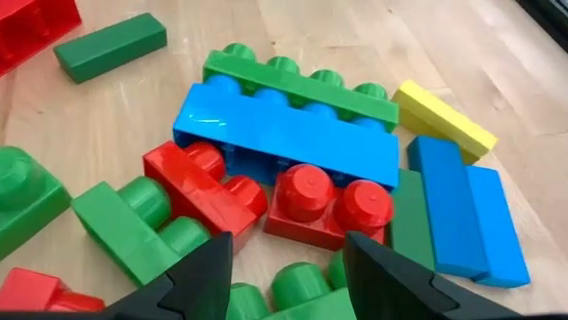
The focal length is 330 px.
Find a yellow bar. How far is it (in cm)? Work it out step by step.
Position in the image: (444, 114)
Endpoints: (394, 94), (484, 155)
Apparent size = sqrt((484 - 394)^2 + (155 - 94)^2) = 109 px
Real size ≈ 7.2 cm
Distance from the camera = focal length * real size / apparent size = 330 * 7.2 / 109 = 21.8 cm
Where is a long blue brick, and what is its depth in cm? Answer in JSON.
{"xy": [286, 134], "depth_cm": 18.8}
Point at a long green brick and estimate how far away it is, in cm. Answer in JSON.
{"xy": [301, 84], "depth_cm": 21.0}
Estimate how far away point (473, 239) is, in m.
0.188
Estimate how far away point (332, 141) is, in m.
0.189
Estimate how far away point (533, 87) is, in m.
0.293
